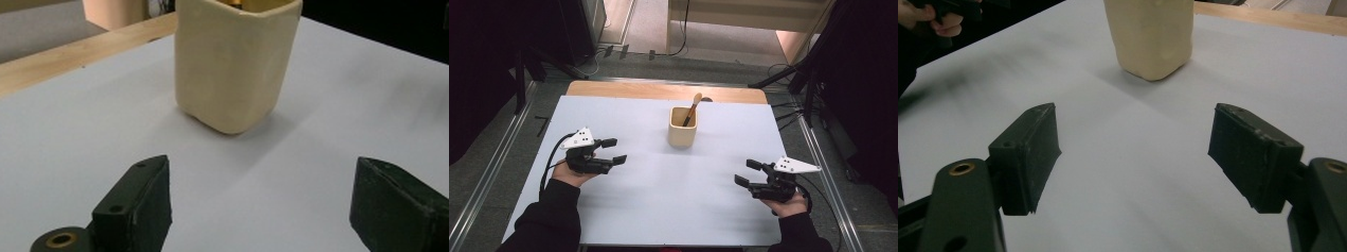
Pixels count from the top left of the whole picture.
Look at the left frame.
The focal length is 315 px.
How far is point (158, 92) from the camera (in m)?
0.330
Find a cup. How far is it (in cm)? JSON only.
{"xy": [235, 61], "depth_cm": 23.4}
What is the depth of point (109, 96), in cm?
31.4
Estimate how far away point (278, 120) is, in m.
0.320
